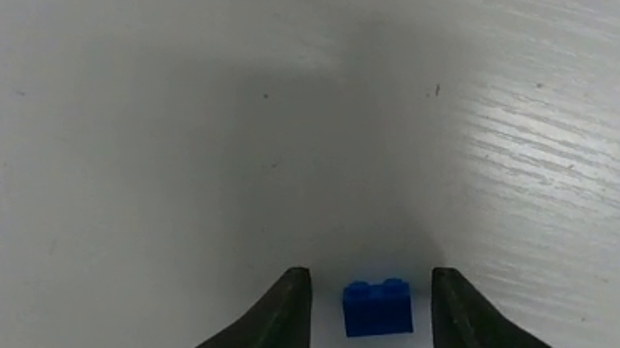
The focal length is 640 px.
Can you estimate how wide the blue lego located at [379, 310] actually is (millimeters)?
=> 16 mm.
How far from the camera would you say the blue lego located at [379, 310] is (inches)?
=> 5.8 in.
